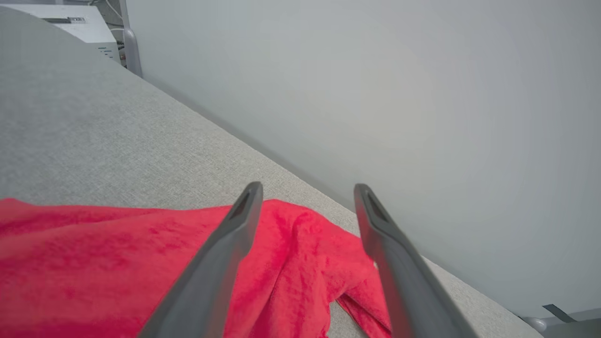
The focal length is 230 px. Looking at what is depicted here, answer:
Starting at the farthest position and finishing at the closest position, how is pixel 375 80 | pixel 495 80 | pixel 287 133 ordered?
1. pixel 287 133
2. pixel 375 80
3. pixel 495 80

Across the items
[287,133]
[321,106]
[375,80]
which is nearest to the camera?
[375,80]

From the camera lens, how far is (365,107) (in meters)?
0.348

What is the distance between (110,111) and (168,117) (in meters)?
0.055

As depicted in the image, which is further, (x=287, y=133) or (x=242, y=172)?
(x=287, y=133)

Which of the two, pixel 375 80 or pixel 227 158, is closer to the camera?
pixel 227 158

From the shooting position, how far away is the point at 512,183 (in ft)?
0.969

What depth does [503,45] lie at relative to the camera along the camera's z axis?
0.762 feet

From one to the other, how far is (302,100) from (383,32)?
6.40 inches

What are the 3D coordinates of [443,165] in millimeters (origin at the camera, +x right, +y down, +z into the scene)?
(210, -4, 332)

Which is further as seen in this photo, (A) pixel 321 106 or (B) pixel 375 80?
(A) pixel 321 106

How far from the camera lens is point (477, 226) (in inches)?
13.85

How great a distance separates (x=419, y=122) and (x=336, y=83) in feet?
0.438

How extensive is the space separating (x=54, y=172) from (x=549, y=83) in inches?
18.56

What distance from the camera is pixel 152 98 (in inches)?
10.94

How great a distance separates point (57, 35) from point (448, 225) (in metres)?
0.645

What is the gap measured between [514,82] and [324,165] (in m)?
0.293

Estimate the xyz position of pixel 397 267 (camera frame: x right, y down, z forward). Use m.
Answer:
(0.030, 0.030, 0.068)

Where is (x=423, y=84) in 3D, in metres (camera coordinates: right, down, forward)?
(0.159, -0.107, 0.292)

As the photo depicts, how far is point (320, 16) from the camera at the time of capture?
314 mm

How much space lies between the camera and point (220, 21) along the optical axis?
407 mm

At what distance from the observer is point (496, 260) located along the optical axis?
36.5cm

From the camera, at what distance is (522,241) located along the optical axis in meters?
0.327
